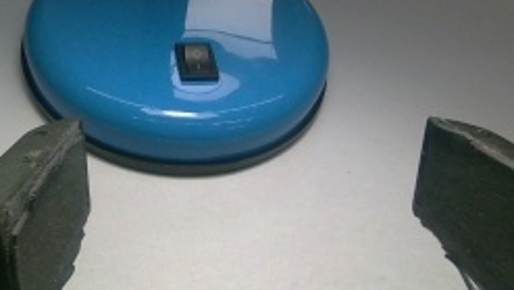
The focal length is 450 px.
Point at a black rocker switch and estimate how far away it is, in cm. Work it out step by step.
Location: (196, 63)
Endpoints: (175, 62), (215, 62)
Size in the image = 215 - 175 = 40 px
True size ~ 1.6 cm
Depth = focal length * true size / size in the image = 450 * 1.6 / 40 = 18.0 cm
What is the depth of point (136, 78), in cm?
17.7
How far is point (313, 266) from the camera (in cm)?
16.2
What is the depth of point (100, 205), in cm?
16.6
